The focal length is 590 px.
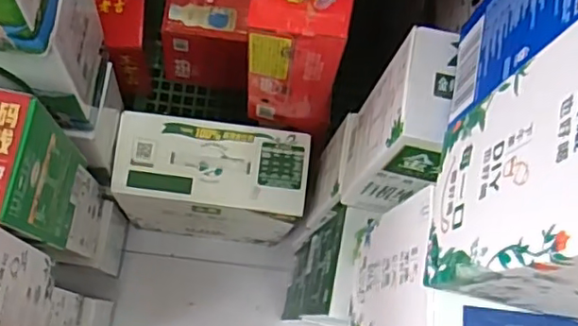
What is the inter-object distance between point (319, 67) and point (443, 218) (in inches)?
10.92

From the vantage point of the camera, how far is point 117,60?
3.046 feet

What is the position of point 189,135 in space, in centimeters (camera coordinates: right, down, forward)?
(-14.0, -3.7, 80.7)

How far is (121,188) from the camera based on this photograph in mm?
784

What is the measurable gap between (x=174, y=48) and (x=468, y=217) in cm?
68.8

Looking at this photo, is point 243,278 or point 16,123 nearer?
point 16,123

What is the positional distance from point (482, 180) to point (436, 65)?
0.17 meters

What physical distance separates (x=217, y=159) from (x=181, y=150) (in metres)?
0.05

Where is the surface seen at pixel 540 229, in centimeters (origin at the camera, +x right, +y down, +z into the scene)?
(11.7, 3.2, 29.9)

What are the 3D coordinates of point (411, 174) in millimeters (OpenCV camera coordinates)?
(109, 12, 562)

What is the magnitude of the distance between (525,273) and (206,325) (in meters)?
0.79

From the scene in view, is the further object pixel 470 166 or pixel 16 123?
pixel 16 123

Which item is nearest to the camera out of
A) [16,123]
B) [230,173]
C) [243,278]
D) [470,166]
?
[470,166]

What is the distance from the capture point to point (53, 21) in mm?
469

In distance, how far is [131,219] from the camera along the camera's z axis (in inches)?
38.83

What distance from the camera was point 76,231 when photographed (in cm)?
73.5

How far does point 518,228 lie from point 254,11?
35.9 cm

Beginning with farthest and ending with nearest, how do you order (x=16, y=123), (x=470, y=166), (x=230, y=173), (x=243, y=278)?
(x=243, y=278) → (x=230, y=173) → (x=16, y=123) → (x=470, y=166)

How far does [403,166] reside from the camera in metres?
0.56

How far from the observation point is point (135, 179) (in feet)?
2.58

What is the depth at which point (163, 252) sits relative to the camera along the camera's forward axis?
103.5 cm

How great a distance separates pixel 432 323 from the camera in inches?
16.98
